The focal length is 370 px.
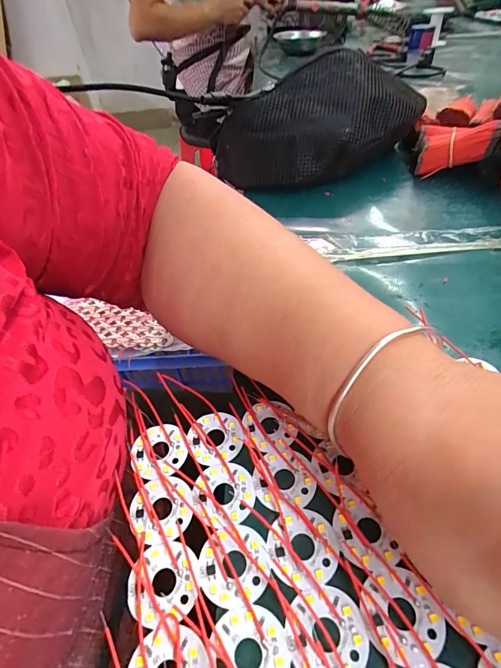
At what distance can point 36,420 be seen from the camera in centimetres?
15.1

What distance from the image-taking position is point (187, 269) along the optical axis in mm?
216

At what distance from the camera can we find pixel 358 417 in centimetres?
14.3

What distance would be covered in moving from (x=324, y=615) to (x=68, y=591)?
10.5 centimetres

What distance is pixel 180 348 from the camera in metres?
0.645

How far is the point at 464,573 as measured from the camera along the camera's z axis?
0.367 feet

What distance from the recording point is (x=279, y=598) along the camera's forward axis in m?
0.151

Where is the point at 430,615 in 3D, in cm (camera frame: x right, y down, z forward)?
(7.0, 11.0, 14.4)

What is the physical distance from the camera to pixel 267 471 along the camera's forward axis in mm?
188

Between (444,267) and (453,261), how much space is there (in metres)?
0.012

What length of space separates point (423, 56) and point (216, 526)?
0.903 m

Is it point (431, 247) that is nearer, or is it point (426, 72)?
point (431, 247)

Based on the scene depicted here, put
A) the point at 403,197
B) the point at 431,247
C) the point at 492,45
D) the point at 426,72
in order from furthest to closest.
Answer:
the point at 492,45
the point at 426,72
the point at 403,197
the point at 431,247

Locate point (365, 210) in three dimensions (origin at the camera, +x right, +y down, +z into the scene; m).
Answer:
(0.111, -0.118, 0.353)

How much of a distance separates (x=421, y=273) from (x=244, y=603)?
0.808 feet

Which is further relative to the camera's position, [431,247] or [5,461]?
[431,247]

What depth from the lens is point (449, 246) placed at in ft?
1.008

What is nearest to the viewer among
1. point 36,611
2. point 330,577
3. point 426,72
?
point 36,611

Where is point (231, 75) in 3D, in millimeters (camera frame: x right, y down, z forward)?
(-63, -848, 1210)

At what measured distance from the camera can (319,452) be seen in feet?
0.632

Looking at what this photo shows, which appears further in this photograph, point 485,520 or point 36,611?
point 36,611

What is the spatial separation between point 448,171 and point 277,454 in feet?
1.144

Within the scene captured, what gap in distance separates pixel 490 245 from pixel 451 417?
239mm
